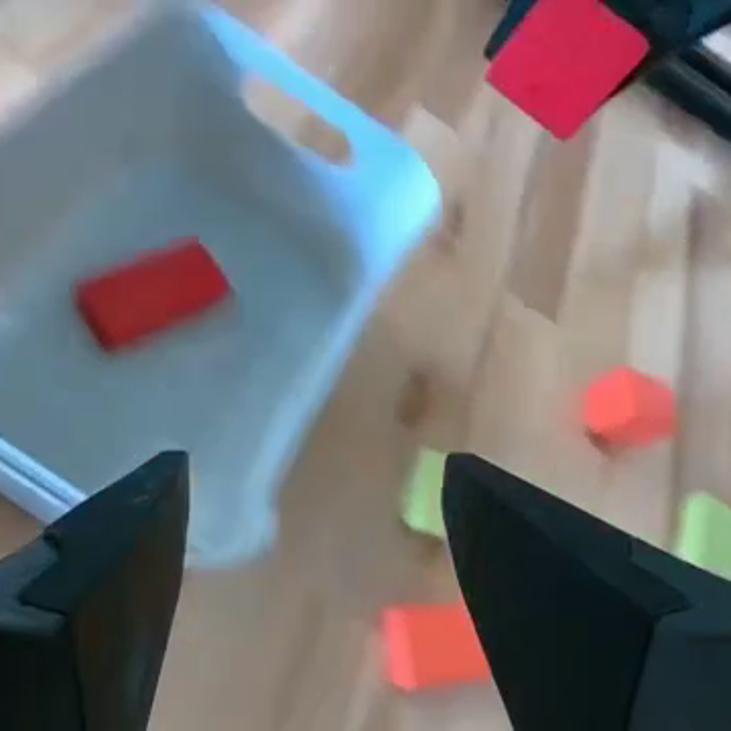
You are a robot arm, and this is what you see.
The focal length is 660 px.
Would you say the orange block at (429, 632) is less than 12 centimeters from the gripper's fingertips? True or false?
false

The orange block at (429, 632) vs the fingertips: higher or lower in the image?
lower

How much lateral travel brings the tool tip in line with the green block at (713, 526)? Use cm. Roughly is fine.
right by 22

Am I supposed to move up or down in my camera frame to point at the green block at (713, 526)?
down

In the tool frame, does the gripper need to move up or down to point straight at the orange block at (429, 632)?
down

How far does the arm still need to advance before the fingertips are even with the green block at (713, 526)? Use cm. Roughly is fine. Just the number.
20

